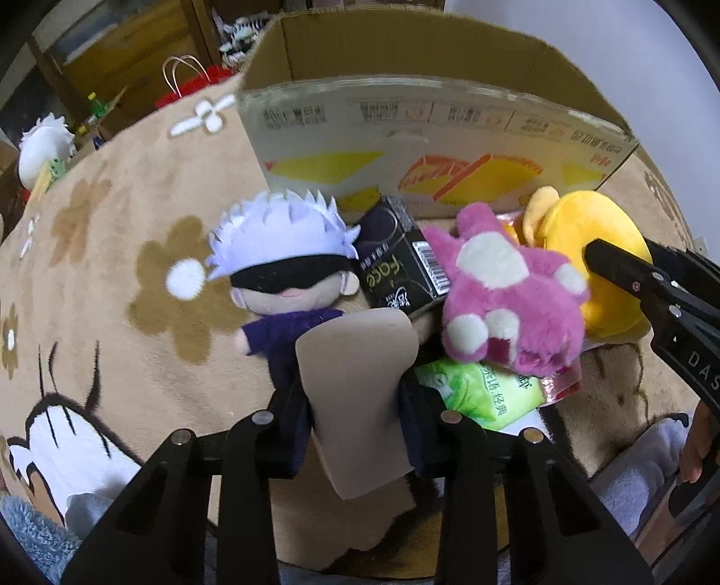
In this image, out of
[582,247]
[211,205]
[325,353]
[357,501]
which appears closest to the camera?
[325,353]

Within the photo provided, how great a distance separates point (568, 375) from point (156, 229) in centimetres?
33.3

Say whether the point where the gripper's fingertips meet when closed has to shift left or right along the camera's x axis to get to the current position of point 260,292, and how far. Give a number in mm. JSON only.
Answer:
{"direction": "left", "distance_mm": 48}

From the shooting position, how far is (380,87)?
82 mm

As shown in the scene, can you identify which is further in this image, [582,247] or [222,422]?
[222,422]

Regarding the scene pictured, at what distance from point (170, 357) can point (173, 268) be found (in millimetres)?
68

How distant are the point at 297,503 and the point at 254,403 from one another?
2.80 inches

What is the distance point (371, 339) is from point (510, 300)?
0.063m

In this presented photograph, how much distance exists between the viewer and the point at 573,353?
95mm

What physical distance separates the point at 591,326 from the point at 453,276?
9.3 cm

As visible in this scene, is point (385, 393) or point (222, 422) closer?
point (385, 393)

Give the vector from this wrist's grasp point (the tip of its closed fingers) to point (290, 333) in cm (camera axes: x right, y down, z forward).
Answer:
(-3.3, -1.5, 0.6)

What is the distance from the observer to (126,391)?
14.8cm

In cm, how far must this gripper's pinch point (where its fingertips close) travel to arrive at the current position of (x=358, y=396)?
3.7

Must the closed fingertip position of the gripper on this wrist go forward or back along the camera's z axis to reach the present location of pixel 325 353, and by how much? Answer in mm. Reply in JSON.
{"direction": "back", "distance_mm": 37}

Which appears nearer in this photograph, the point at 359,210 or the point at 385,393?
the point at 385,393

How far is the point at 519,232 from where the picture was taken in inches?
5.73

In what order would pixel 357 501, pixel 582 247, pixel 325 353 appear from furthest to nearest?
1. pixel 357 501
2. pixel 582 247
3. pixel 325 353

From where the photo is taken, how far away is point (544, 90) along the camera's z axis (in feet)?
0.530

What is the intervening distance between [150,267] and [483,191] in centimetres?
25.1

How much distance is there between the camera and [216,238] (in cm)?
14.4

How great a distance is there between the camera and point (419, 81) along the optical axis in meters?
0.079

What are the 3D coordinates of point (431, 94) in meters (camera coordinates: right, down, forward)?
(0.029, -0.078, 0.085)

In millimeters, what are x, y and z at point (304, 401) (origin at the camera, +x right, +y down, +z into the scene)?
(-17, 36, 89)

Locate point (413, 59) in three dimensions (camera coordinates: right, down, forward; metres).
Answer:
(0.049, -0.202, 0.171)

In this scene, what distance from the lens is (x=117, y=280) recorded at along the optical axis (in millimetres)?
175

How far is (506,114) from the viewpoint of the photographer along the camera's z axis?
0.299 ft
